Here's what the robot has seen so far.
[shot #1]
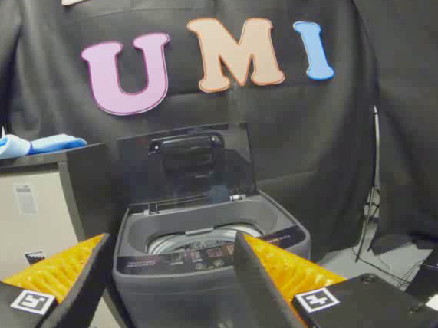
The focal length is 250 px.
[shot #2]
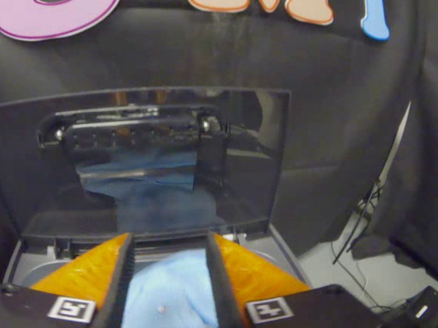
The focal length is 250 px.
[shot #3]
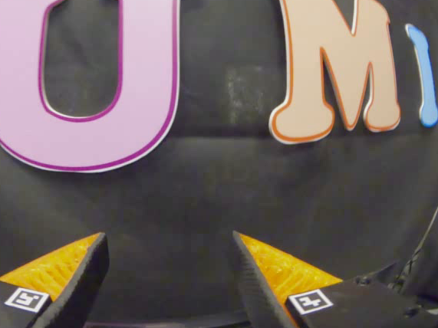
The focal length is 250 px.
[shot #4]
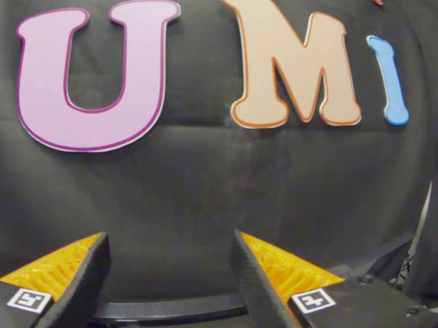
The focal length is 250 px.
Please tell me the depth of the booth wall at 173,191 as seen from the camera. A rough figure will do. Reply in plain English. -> I'd estimate 376 millimeters.
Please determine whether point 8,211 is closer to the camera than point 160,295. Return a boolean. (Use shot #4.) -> true
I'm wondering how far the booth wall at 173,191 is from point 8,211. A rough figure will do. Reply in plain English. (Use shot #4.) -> Best guess: 286 millimeters.
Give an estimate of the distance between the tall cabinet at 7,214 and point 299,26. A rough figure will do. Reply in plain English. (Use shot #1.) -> My estimate is 1155 millimeters.
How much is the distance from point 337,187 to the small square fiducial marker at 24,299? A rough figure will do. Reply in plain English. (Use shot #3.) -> ~383 millimeters
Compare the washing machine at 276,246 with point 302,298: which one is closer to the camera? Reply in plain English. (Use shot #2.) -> Point 302,298 is closest.
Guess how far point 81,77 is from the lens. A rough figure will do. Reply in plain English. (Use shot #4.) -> Somewhere near 332 millimeters.
